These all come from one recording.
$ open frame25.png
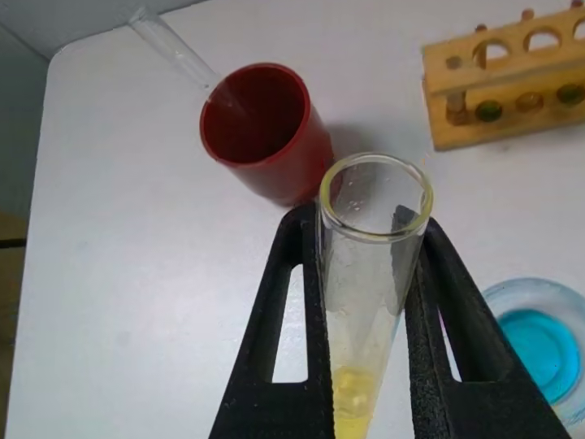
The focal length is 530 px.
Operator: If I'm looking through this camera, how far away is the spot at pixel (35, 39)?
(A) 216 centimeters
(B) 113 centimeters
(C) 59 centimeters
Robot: C
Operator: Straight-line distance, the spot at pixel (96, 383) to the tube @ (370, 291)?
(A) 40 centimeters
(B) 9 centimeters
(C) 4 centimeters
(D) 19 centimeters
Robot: A
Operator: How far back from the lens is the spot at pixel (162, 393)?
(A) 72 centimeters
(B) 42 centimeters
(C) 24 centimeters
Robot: B
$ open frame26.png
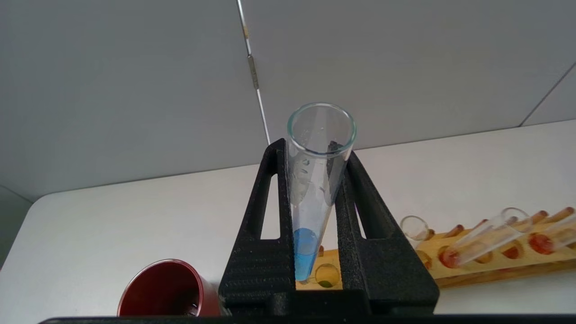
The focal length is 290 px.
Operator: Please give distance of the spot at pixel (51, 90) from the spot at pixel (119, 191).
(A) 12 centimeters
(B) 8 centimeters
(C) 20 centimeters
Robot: C
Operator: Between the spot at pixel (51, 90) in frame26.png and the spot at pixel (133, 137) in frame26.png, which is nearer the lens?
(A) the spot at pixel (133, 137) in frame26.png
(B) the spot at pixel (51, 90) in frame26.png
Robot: B
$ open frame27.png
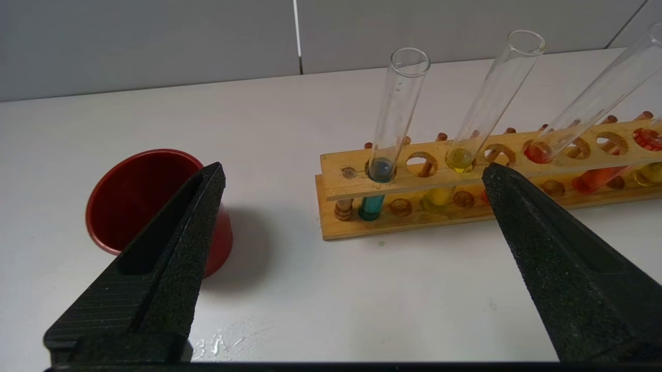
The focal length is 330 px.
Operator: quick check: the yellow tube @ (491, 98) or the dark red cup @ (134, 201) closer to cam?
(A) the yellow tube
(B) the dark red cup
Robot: A
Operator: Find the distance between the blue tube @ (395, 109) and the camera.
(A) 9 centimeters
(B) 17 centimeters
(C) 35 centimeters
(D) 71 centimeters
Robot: B
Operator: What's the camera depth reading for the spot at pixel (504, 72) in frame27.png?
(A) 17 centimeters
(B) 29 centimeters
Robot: A
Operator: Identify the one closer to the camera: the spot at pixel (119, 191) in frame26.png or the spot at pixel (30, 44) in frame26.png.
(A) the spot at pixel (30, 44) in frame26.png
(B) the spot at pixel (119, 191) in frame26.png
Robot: A
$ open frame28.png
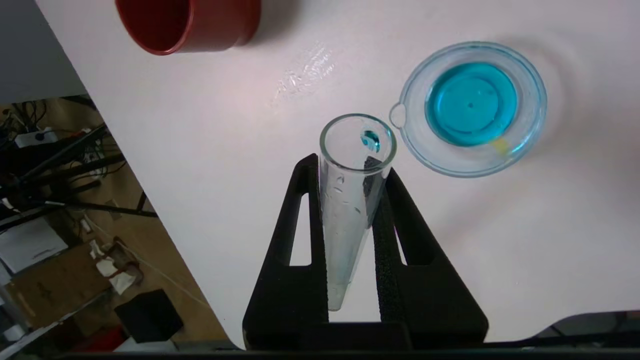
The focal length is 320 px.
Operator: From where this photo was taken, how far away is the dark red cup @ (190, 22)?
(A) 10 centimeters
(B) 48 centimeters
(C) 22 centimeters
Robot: C
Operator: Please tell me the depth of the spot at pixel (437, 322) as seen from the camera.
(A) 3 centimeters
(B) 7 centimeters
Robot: B
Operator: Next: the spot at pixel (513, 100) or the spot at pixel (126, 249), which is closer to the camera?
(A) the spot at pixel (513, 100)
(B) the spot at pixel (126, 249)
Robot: A
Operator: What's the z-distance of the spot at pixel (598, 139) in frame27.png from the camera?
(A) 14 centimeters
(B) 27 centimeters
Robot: B
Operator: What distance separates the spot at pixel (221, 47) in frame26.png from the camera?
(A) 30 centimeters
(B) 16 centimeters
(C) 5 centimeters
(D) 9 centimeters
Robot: A
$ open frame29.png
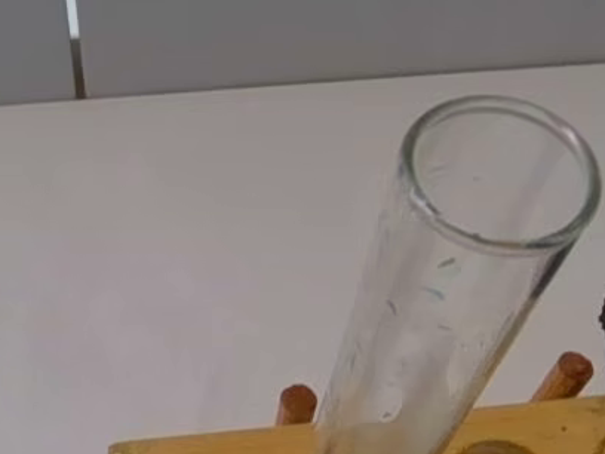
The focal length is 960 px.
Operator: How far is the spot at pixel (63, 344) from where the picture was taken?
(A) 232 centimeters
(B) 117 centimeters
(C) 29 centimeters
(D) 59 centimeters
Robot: C
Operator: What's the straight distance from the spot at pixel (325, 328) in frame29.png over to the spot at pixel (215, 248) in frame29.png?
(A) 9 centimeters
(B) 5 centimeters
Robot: B
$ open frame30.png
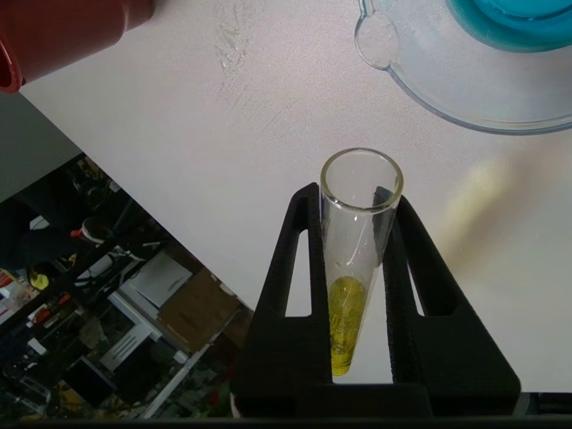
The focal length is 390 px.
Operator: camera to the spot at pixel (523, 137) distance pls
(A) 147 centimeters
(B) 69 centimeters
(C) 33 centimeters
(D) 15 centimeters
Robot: D
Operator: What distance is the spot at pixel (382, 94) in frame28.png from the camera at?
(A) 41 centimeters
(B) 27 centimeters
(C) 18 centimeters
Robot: B
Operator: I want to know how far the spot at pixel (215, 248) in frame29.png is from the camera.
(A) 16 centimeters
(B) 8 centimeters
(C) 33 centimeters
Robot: C
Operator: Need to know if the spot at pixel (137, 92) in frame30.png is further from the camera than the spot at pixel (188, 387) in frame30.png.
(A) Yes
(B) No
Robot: B
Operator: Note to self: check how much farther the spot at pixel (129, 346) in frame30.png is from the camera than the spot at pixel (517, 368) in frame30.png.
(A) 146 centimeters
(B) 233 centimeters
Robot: B
